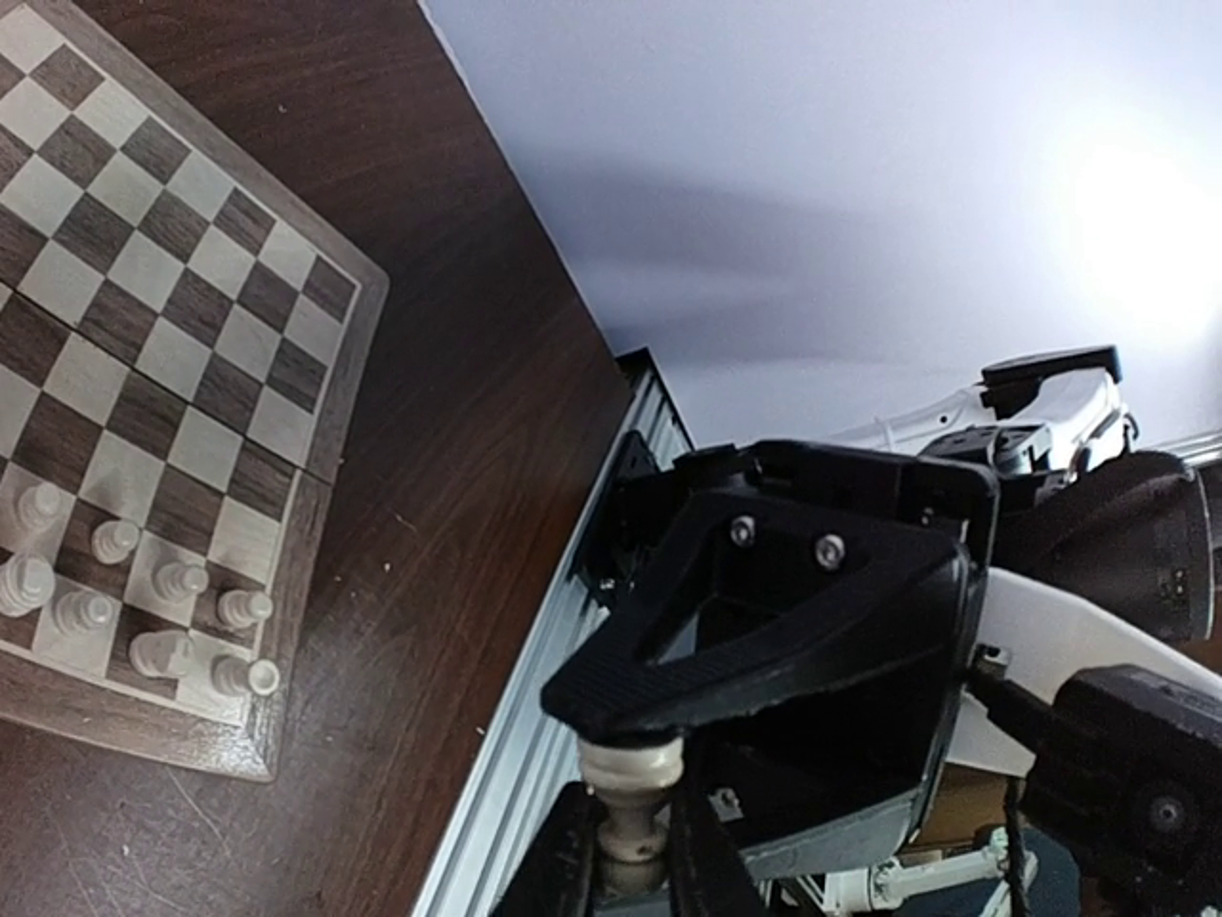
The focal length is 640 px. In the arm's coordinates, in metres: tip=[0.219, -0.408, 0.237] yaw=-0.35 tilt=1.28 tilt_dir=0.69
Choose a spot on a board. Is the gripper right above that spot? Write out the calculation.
Board: pixel (188, 319)
Spot straight below the gripper: (166, 760)
Error right in the picture ≈ -0.054 m (measured parallel to the ground, though from here the point appears right of the landing spot)
Error up in the picture ≈ 0.175 m
Picture right, in the arm's axes = (cos(yaw), sin(yaw)) = (cos(-0.35), sin(-0.35)) = (0.939, -0.343)
Picture up, in the arm's axes = (-sin(yaw), cos(yaw)) = (0.343, 0.939)
Move = error right × picture right + error up × picture up = -0.054 × (0.939, -0.343) + 0.175 × (0.343, 0.939) = (0.009, 0.183) m
Goal = tip + move = (0.219, -0.408) + (0.009, 0.183) = (0.228, -0.225) m
Distance to move = √(0.009² + 0.183²) = 0.183 m
Lined up (within 0.02 m)? 0.183 ≥ 0.02, so no
